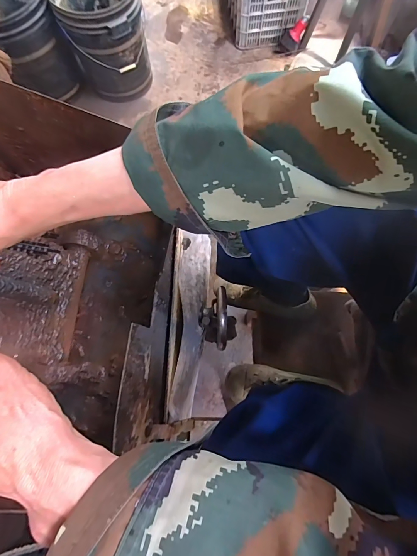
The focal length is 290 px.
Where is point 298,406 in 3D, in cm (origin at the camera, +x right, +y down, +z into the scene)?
(9.3, 13.2, 30.7)

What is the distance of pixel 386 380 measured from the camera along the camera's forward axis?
1.014ft

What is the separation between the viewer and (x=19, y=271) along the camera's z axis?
38.0 cm

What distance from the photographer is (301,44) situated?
1556 mm

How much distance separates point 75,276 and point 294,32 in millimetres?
1813

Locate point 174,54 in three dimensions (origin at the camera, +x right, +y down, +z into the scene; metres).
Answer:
(-0.195, -1.296, 1.627)

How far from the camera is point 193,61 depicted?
1.608m

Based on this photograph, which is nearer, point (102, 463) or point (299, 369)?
point (102, 463)

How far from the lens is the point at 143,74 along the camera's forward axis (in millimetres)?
1463

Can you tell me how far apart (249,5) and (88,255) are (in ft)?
5.519

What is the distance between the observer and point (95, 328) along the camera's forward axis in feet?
1.584

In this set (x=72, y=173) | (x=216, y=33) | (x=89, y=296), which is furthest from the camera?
(x=216, y=33)

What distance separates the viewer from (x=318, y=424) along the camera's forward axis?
11.16 inches

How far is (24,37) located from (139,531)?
1714mm

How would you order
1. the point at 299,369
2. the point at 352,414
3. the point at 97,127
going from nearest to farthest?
1. the point at 352,414
2. the point at 97,127
3. the point at 299,369

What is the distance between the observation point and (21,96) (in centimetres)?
33.1

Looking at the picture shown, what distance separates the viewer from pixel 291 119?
18.2cm

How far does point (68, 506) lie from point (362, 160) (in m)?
0.274

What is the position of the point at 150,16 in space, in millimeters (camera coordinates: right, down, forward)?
(-350, -1601, 1711)

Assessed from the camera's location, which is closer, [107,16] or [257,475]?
[257,475]

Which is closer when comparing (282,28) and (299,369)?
(299,369)

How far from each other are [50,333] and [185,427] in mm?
228

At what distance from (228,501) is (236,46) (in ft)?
6.751
